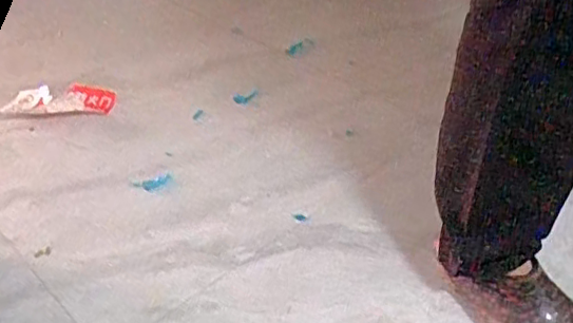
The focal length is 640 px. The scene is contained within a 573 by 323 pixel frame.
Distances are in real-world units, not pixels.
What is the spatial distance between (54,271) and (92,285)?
6.1 centimetres

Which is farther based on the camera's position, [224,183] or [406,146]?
[406,146]

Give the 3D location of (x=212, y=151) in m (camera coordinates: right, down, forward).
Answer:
(-0.112, -0.015, 0.979)

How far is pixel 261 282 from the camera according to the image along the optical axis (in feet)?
2.46

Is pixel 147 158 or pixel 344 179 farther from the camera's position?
pixel 147 158

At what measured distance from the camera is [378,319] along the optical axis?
696 millimetres

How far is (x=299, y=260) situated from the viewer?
30.40 inches

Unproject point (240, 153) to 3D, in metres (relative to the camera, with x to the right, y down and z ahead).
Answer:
(-0.069, -0.012, 0.960)

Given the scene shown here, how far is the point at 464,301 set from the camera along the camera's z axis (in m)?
0.68

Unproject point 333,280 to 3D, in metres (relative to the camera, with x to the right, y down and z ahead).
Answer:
(0.055, 0.136, 0.737)

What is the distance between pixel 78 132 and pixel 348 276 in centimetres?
54.3

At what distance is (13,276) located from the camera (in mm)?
799

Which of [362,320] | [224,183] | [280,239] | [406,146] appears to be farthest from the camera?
[406,146]

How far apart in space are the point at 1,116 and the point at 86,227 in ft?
1.14

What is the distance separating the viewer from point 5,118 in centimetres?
108.3

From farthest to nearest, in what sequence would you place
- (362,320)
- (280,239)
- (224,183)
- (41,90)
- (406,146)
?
1. (41,90)
2. (406,146)
3. (224,183)
4. (280,239)
5. (362,320)

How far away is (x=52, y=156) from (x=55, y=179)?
0.06 m

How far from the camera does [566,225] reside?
29.95 inches

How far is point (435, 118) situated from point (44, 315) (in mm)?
591

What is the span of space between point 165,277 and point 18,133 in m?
0.43

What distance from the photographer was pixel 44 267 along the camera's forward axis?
809 mm

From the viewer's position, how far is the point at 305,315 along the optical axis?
27.64 inches

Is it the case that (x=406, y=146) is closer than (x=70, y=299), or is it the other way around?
(x=70, y=299)
